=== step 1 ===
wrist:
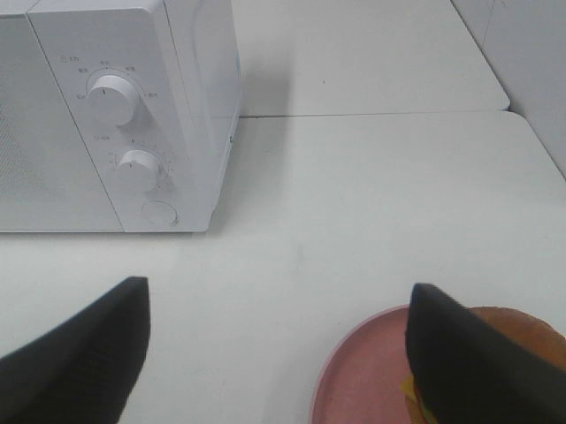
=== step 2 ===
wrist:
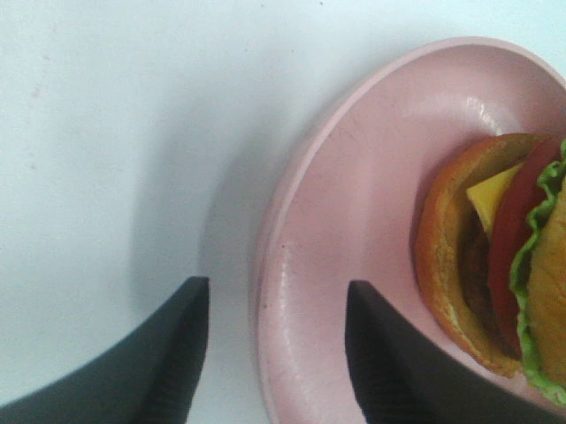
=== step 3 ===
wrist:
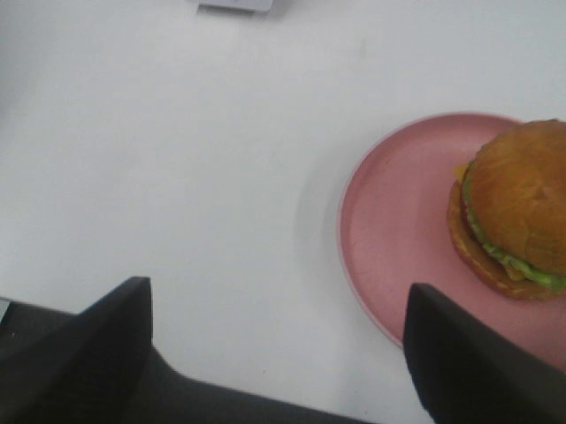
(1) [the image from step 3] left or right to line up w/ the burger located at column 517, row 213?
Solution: The lateral correction needed for the burger located at column 517, row 213 is to the right.
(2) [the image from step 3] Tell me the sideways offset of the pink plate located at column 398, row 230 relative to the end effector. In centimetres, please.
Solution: The lateral move that lines the hand up with the pink plate located at column 398, row 230 is 9.4 centimeters to the right.
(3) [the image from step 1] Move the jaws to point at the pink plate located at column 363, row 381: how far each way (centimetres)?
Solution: To aim the arm at the pink plate located at column 363, row 381, jog it 6.6 centimeters to the right and 18.9 centimeters down.
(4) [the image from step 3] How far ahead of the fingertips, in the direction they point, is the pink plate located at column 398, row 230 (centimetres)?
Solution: Along the tool axis, the pink plate located at column 398, row 230 sits beyond the tool tip by 21.0 centimeters.
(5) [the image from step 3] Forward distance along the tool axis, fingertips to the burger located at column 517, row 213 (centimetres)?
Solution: The axial distance from the jaws to the burger located at column 517, row 213 is 13.1 centimeters.
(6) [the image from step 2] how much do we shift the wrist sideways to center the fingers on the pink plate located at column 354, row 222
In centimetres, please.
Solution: Measured sideways from the fingers, the position of the pink plate located at column 354, row 222 is 3.0 centimeters to the right.
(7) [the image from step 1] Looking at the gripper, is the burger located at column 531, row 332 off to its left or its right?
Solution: To grasp the burger located at column 531, row 332, the jaws have to slide right.
